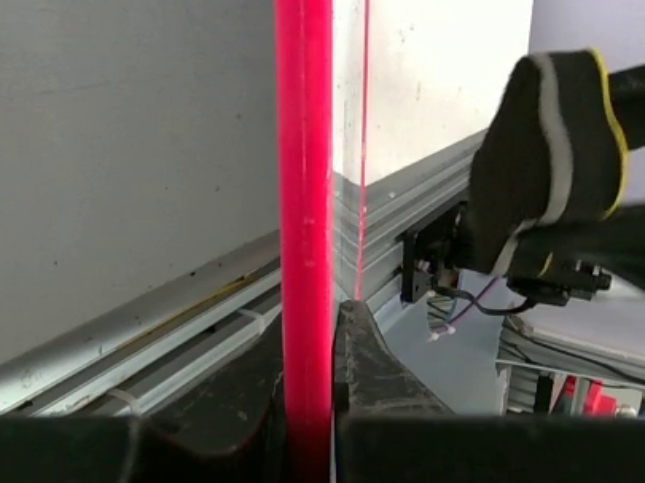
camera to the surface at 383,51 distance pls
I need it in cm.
The distance from the camera to the surface at 383,51 is 42.8 cm.

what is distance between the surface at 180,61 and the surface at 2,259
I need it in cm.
Between the surface at 180,61 and the surface at 2,259, the distance is 11.2 cm.

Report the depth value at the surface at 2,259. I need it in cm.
Along the camera's viewing axis, the surface at 2,259 is 22.4 cm out.

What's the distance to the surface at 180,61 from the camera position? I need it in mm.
In this image, the depth of the surface at 180,61 is roughly 276 mm.

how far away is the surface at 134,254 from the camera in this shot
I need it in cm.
Relative to the camera, the surface at 134,254 sits at a depth of 27.6 cm.

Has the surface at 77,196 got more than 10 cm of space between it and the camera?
yes

